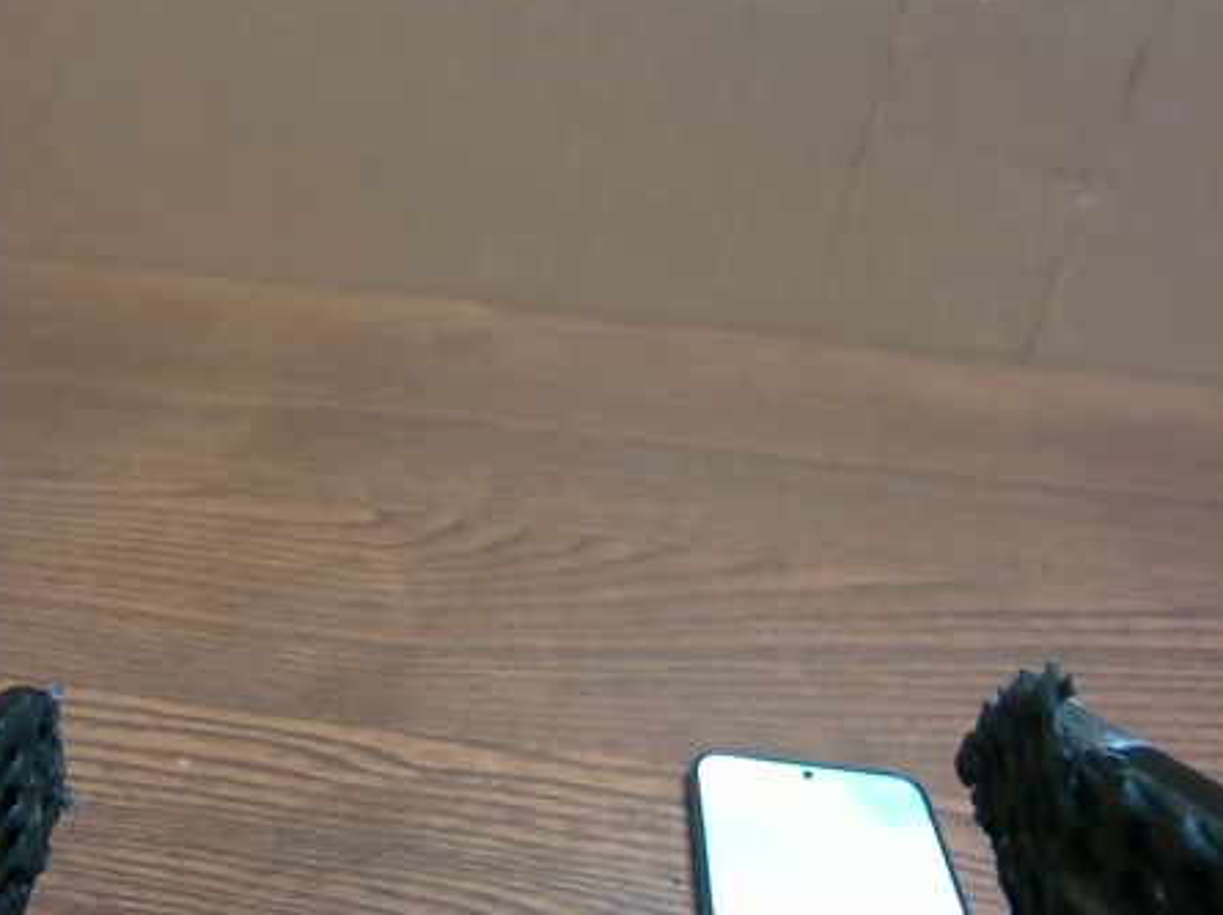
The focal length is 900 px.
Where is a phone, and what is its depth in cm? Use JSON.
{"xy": [817, 842], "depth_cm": 26.6}
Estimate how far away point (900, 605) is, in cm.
37.5
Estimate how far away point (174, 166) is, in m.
0.597
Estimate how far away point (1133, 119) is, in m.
0.531
